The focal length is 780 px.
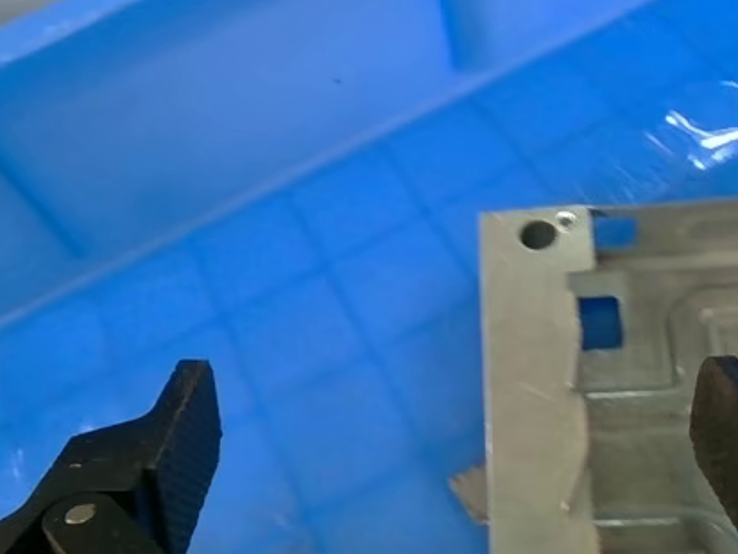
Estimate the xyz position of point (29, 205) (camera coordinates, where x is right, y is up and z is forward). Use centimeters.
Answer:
(-9.9, 2.1, 23.4)

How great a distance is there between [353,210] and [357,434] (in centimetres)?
7.8

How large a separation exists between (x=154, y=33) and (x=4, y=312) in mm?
109

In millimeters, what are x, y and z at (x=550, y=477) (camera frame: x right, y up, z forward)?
(41, -45, 170)

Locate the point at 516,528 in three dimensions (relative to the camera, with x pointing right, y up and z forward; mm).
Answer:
(32, -55, 165)

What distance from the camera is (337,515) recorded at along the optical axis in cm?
20.2

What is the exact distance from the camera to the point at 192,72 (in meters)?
0.225

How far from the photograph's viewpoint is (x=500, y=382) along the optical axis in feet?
0.606

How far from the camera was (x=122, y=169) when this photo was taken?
0.238 m

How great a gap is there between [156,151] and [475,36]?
10.9 centimetres

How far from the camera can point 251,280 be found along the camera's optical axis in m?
0.251

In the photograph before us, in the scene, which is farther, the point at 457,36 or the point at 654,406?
the point at 457,36

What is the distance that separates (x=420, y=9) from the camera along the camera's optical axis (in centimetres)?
24.2

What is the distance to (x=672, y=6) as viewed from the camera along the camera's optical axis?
0.907 ft

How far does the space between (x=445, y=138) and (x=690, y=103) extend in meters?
0.080

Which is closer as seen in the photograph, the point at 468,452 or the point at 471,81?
the point at 468,452

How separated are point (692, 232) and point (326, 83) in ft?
0.387

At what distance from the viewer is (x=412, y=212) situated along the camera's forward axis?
25.2 centimetres

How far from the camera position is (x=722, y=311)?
197 millimetres

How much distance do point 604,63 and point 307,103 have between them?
0.103 m
